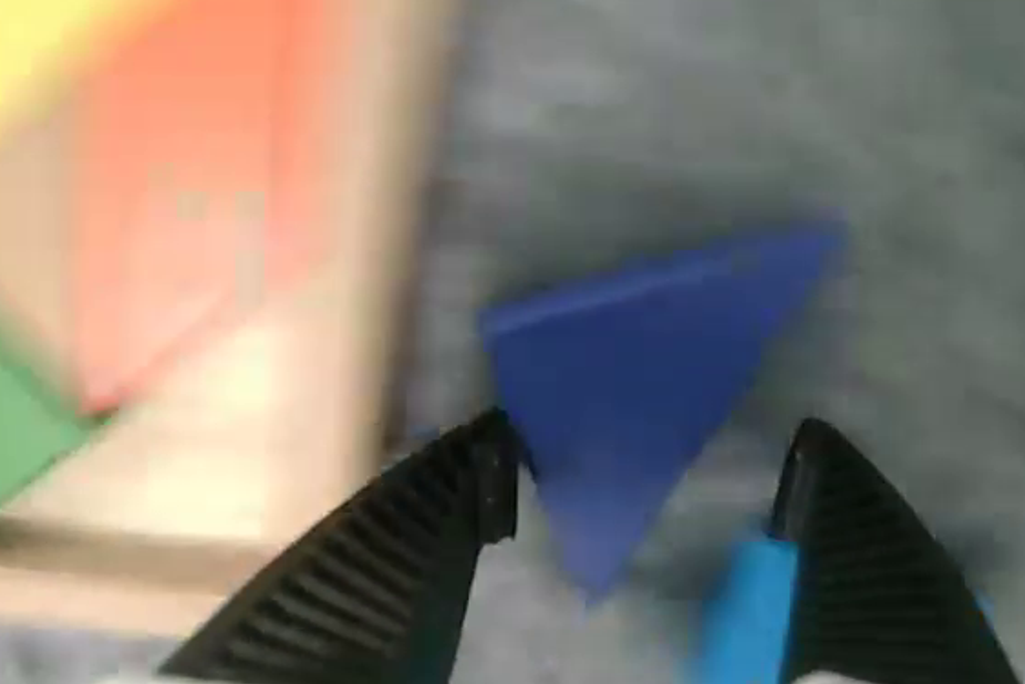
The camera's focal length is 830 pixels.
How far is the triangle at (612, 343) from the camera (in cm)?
10.9
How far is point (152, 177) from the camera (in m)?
0.103
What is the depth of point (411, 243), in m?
0.111
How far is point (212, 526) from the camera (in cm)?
12.5
